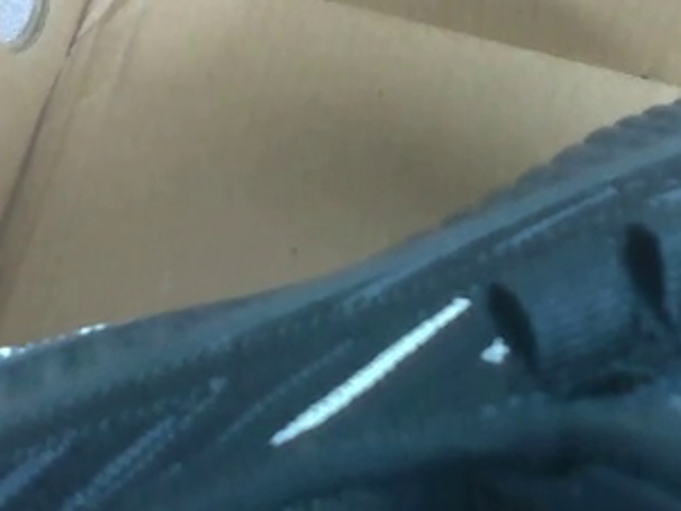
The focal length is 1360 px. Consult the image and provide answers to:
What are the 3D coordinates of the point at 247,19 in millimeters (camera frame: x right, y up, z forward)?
(-24, 60, 351)

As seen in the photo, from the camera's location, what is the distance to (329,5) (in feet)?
1.141

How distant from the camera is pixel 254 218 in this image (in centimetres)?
33.8

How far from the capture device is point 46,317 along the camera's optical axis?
338 mm

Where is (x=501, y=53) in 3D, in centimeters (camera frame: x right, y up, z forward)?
(3.9, 4.9, 33.9)

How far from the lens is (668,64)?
0.321 m

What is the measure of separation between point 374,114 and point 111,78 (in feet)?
0.224

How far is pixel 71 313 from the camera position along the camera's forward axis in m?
0.337

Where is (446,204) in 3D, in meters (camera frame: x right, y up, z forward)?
(0.026, 0.012, 0.333)

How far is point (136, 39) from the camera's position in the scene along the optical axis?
1.160 feet

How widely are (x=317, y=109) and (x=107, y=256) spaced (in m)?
0.064

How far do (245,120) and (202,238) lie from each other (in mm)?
32

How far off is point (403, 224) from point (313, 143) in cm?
3.1

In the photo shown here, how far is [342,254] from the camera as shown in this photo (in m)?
0.333

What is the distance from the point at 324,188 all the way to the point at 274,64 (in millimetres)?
35

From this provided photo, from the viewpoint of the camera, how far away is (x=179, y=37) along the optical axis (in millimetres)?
352

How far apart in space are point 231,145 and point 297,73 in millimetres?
24

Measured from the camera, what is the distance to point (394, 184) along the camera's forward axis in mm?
336
